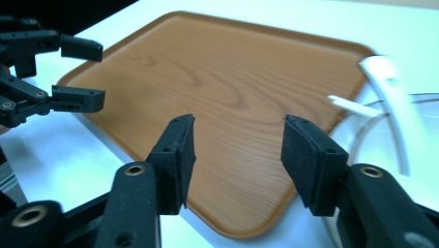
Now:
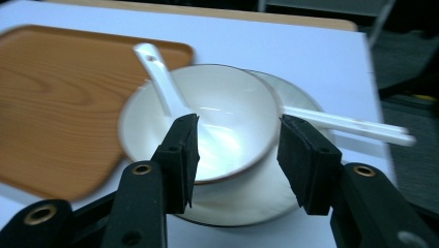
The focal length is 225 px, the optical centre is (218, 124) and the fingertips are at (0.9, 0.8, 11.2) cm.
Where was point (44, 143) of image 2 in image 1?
[200, 148]
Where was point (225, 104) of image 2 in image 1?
out of view
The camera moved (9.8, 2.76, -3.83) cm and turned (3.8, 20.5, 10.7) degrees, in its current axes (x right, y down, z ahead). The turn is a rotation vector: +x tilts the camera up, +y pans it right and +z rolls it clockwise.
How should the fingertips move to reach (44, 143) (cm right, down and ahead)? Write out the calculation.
In image 1: (200, 148)
Lens distortion: small
Without the rotation = (200, 148) rotated by (-3.8, -20.5, -10.7) degrees = (120, 178)
Disparity in x = 120 − 44 = 76 px
Pixels from centre = 120 − 218 = -98 px
Depth = (focal length × move right − pixels from centre × move ahead) ÷ disparity = (225 × 9.8 − (-98) × (-3.83)) ÷ 76 = (2205 − 375.34) ÷ 76 = 1829.66 ÷ 76 = 24.1 cm
Right of the camera ≈ -18.9 cm
Down from the camera ≈ 2.0 cm
Offset = (right, down, depth) − fingertips = (-18.9, 2.0, 24.1) − (0.9, 0.8, 11.2) = (-19.8, 1.2, 12.9) cm
Between the fingers? no
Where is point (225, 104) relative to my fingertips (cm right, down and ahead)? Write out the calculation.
In image 1: out of view, so can't triangulate
Depth by eye ≈ 21.0 cm
Right of the camera = (x − centre x) × depth ÷ focal length = (225 − 218) × 21.0 ÷ 225 = 0.7 cm
Down from the camera = (y − centre y) × depth ÷ focal length = (104 − 124) × 21.0 ÷ 225 = -1.9 cm
Offset = (right, down, depth) − fingertips = (0.7, -1.9, 21.0) − (0.9, 0.8, 11.2) = (-0.2, -2.7, 9.8) cm
Between the fingers? no
